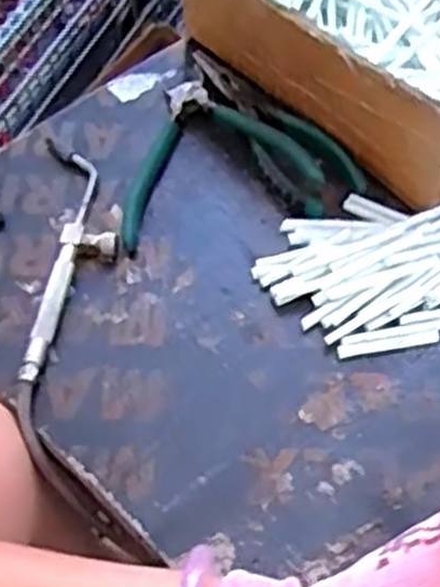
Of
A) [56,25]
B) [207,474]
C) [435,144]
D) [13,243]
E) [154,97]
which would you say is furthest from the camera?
[56,25]

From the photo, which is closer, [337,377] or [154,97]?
[337,377]

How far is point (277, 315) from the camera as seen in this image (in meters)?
0.481

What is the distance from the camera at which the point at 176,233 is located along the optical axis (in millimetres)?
515

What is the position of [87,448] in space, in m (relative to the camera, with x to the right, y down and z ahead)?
(-0.068, 0.080, 0.431)

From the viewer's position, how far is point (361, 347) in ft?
1.522

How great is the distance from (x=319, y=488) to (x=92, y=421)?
0.126 metres

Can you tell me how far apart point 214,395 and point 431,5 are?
33.7 cm

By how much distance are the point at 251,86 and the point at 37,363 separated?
249mm

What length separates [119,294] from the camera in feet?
1.609

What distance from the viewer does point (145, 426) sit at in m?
0.441

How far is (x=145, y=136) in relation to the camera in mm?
555

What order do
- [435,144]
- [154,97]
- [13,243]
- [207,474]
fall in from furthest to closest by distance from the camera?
[154,97] > [13,243] > [435,144] > [207,474]

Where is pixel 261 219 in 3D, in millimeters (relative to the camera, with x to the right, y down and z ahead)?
(26, -46, 519)

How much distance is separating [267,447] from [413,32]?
30.8 centimetres

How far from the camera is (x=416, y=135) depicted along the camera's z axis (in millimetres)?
473

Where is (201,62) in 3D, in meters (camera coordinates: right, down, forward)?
(-0.012, -0.158, 0.581)

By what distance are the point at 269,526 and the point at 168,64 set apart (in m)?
0.337

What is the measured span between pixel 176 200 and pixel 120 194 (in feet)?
0.114

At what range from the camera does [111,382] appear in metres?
0.458

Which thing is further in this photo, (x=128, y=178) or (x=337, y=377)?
(x=128, y=178)

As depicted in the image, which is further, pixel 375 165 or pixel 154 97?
pixel 154 97

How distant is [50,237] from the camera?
1.682 feet
